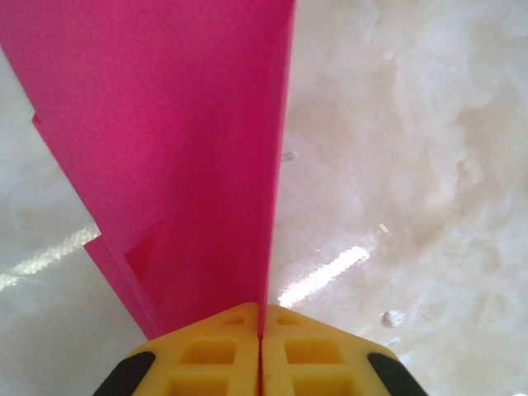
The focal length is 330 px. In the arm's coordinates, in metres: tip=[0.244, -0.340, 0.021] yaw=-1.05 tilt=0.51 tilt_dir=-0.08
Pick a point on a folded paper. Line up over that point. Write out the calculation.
Folded paper: pixel (181, 148)
Where the gripper would land: (253, 309)
Offset right in the image ≈ -0.021 m
Offset up in the image ≈ 0.049 m
Image right, in the arm's axes = (cos(yaw), sin(yaw)) = (cos(-1.05), sin(-1.05)) = (0.498, -0.867)
Image up, in the arm's axes = (-sin(yaw), cos(yaw)) = (0.867, 0.498)
Move = offset right * image right + offset up * image up = -0.021 * (0.498, -0.867) + 0.049 * (0.867, 0.498) = (0.032, 0.043) m
Goal = tip + move = (0.244, -0.340) + (0.032, 0.043) = (0.276, -0.297) m
Length of the move = sqrt(0.032^2 + 0.043^2) = 0.054 m
Lined up before the move (within 0.02 m)? 0.054 >= 0.02, so no
